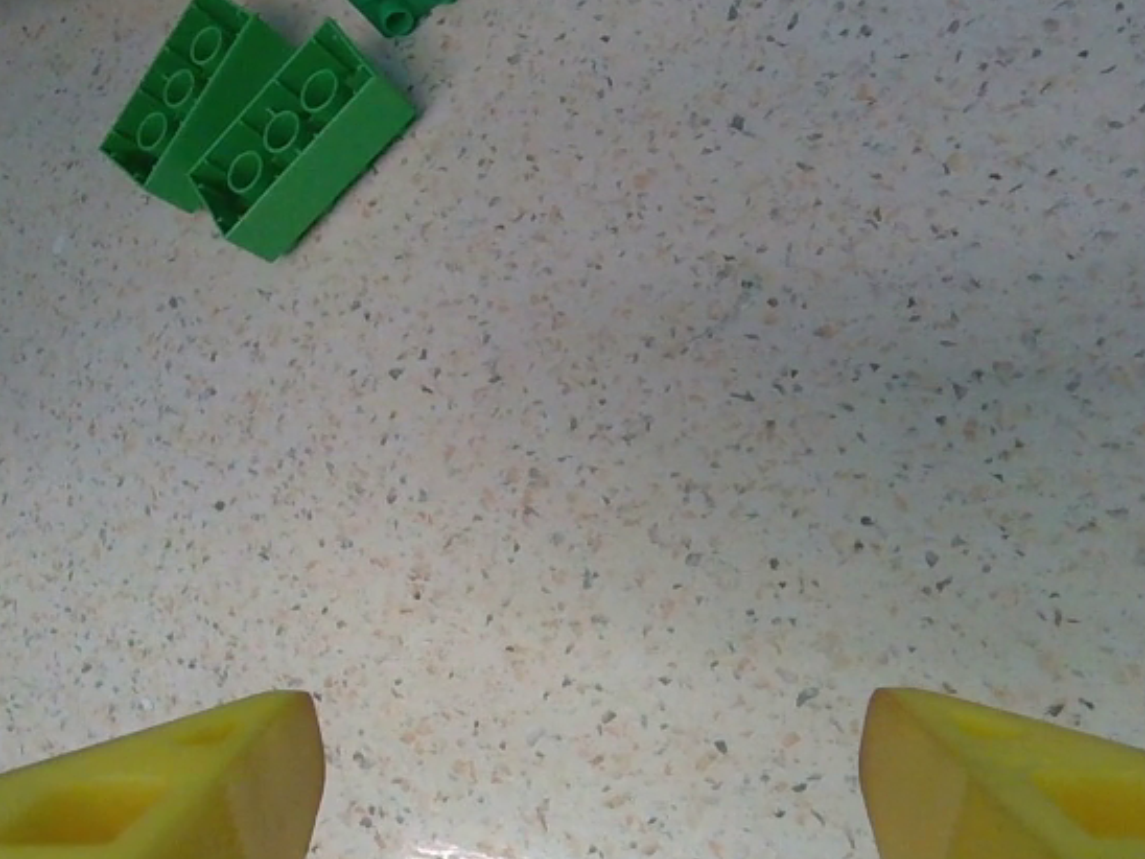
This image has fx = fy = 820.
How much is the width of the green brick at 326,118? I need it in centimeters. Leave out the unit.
3.7
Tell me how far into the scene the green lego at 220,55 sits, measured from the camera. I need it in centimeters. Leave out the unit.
24.7
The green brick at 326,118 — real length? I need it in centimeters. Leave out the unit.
6.3
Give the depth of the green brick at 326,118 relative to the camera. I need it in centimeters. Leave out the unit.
23.1
